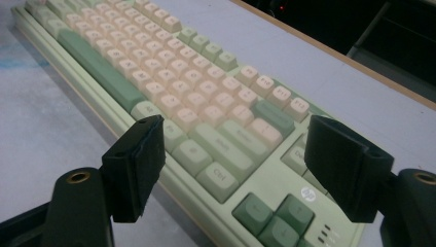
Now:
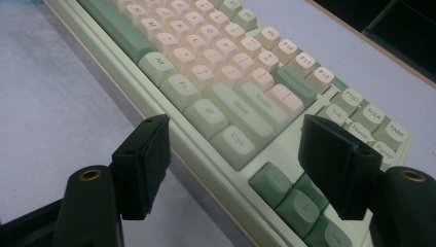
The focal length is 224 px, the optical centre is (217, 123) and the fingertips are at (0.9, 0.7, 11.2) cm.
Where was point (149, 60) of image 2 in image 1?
[139, 109]
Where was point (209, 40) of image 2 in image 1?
[192, 84]
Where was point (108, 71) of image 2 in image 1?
[105, 120]
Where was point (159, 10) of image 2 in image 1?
[148, 62]
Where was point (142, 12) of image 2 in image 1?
[133, 66]
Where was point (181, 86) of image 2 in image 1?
[168, 130]
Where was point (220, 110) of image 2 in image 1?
[203, 149]
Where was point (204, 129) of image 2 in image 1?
[189, 167]
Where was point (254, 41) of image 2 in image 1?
[234, 81]
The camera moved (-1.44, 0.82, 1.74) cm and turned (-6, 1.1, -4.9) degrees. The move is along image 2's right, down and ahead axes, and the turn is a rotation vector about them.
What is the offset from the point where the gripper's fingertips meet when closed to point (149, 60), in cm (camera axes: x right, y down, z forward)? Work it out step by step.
Same point in image 1: (139, 109)
Lens distortion: small
With the camera's turn undone = (139, 109) rotated by (6, -1.1, 4.9) degrees = (136, 78)
Parallax in y = 78 − 60 = 18 px
Pixels from centre = 78 − 123 = -45 px
Depth = (focal length × move down − pixels from centre × move ahead) / parallax = (224 × 0.82 − (-45) × 1.74) / 18 = (183.68 − (-78.3)) / 18 = 261.98 / 18 = 14.6 cm
Right of the camera = (x − centre x) × depth / focal length = (149 − 217) × 14.6 / 224 = -4.4 cm
Down from the camera = (y − centre y) × depth / focal length = (60 − 123) × 14.6 / 224 = -4.1 cm
From the fingertips = (right, down, depth) − fingertips = (-4.4, -4.1, 14.6) − (0.9, 0.7, 11.2) = (-5.3, -4.8, 3.4) cm
Between the fingers? no
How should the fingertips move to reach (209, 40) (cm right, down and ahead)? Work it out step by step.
Same point in image 1: (192, 84)
Lens distortion: small
With the camera's turn undone = (192, 84) rotated by (6, -1.1, 4.9) degrees = (192, 57)
Parallax in x = 192 − 209 = -17 px
Pixels from centre = 192 − 217 = -25 px
Depth = (focal length × move right − pixels from centre × move ahead) / parallax = (224 × (-1.44) − (-25) × 1.74) / (-17) = (-322.56 − (-43.5)) / (-17) = -279.06 / (-17) = 16.4 cm
Right of the camera = (x − centre x) × depth / focal length = (209 − 217) × 16.4 / 224 = -0.6 cm
Down from the camera = (y − centre y) × depth / focal length = (40 − 123) × 16.4 / 224 = -6.1 cm
From the fingertips = (right, down, depth) − fingertips = (-0.6, -6.1, 16.4) − (0.9, 0.7, 11.2) = (-1.5, -6.8, 5.2) cm
Between the fingers? no
